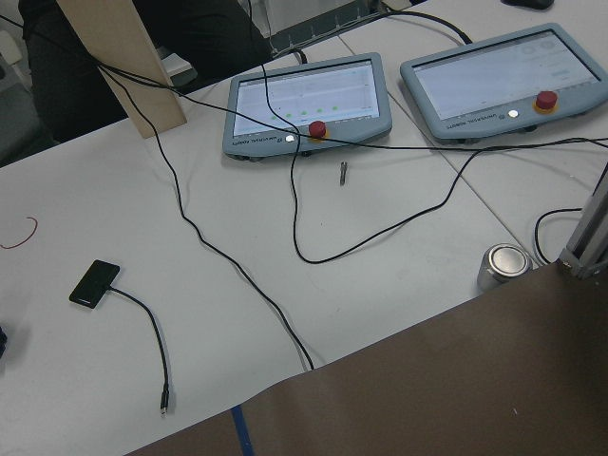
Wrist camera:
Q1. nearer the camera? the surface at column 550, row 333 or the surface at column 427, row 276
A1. surface at column 550, row 333

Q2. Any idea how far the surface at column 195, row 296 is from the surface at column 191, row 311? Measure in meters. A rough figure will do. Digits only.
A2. 0.02

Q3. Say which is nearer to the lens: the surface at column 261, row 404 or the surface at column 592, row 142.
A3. surface at column 261, row 404

